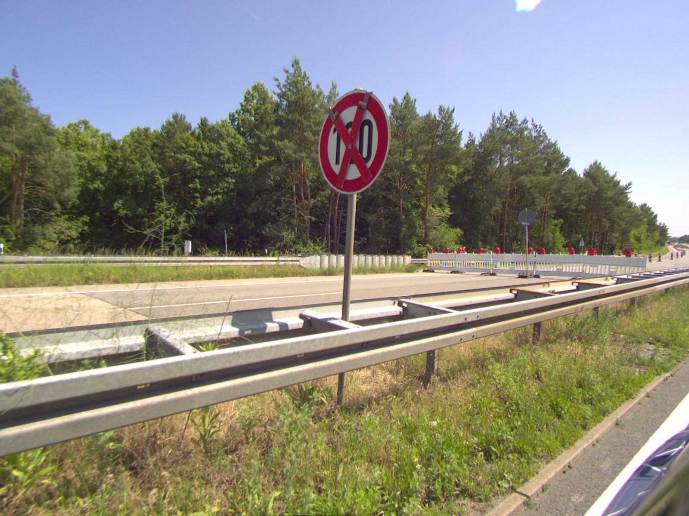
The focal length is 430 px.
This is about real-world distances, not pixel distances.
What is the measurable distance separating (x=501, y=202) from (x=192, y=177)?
36.2 meters

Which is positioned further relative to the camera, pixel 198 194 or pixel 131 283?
pixel 198 194

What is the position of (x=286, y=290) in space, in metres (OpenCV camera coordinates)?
(-1.58, 0.84, 11.40)

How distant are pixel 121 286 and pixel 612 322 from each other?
11.7 metres

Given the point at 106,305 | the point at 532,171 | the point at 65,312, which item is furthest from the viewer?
the point at 532,171

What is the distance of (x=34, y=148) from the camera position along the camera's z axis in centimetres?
2940

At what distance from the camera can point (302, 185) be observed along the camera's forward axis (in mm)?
35119

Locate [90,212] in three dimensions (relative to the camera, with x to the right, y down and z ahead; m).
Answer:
(-24.74, -4.29, 39.78)

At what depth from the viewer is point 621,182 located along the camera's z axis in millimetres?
75790

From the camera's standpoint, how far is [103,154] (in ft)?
133

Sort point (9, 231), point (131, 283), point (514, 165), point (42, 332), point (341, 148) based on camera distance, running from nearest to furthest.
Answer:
point (341, 148) → point (42, 332) → point (131, 283) → point (9, 231) → point (514, 165)

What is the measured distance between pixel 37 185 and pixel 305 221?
2536 centimetres

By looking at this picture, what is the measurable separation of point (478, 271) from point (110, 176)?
110ft

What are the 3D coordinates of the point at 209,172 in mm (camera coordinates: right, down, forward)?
(-11653, -7119, 36066)

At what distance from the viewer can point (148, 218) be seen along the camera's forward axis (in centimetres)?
3661

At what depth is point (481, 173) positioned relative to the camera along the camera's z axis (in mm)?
48114

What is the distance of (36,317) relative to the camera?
6.27 meters

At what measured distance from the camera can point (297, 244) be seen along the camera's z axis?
3422 centimetres

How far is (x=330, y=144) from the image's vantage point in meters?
3.42

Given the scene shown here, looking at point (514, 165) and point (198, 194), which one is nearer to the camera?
point (198, 194)

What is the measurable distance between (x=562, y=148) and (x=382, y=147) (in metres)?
59.4

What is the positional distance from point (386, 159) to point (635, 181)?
78.3 meters

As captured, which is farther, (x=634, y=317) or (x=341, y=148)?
(x=634, y=317)
